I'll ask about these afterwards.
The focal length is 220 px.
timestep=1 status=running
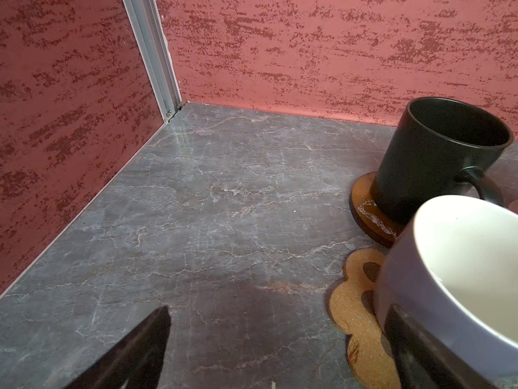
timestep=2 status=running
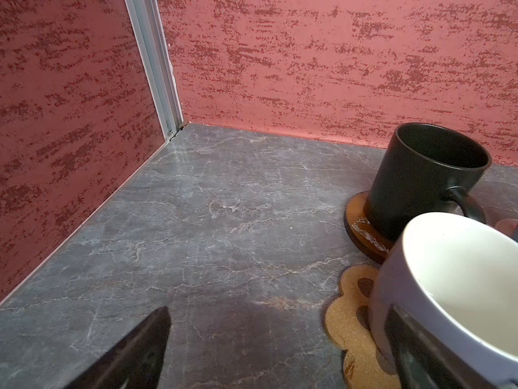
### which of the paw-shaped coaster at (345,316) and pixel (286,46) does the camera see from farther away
pixel (286,46)

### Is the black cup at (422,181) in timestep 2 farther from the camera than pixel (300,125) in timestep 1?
nope

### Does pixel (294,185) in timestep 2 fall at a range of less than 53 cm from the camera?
yep

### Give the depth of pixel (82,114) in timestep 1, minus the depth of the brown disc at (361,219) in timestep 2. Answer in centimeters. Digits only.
5.8

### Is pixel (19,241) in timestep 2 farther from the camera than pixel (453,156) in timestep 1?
yep

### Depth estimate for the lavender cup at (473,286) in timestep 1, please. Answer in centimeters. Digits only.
14.3

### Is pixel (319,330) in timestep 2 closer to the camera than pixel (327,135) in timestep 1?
yep

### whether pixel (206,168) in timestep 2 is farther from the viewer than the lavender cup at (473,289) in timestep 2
yep

